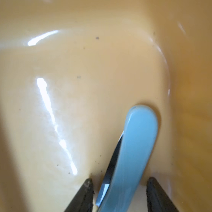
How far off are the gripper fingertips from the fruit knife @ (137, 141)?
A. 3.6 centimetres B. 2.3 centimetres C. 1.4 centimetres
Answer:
A.
